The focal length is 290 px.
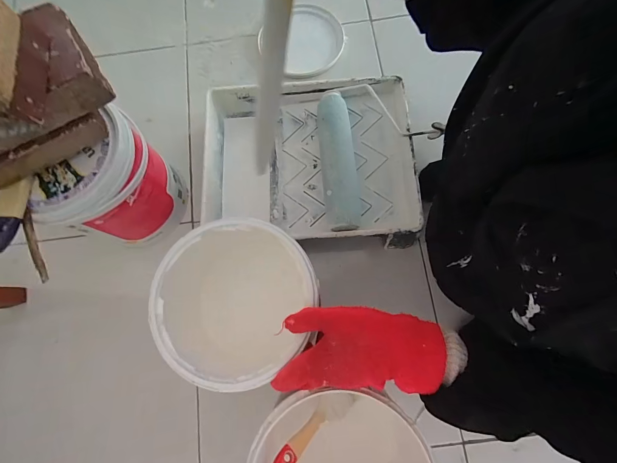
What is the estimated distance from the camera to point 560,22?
21.1cm

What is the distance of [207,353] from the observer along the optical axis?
39.3cm

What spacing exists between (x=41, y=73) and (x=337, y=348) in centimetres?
35.9

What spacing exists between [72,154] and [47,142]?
39 mm

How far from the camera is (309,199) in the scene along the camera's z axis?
1.677ft

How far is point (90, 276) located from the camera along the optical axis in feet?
1.86

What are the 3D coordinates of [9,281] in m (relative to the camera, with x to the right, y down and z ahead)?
(-0.523, 0.088, 0.511)

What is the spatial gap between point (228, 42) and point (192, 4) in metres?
0.63

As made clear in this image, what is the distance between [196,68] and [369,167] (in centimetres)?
42.4

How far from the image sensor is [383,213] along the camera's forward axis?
48.9 cm

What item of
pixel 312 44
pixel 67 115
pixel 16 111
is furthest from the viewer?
pixel 312 44

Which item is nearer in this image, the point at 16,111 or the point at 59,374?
the point at 16,111

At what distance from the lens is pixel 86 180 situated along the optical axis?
34.8 centimetres

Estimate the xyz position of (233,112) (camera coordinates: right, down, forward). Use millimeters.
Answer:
(-144, -229, 563)

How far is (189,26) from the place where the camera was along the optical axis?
634 mm

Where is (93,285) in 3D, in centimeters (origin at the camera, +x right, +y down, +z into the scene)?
(-41.7, 10.5, 56.7)

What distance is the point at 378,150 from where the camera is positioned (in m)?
0.52

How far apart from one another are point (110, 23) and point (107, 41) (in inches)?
2.80

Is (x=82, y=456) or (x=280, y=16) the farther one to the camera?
(x=82, y=456)

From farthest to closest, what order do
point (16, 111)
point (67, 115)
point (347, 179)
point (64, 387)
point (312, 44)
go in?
point (312, 44) → point (64, 387) → point (347, 179) → point (67, 115) → point (16, 111)

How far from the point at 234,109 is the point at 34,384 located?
23.37 inches

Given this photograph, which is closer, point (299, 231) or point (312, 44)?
point (299, 231)

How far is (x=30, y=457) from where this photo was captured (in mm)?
457
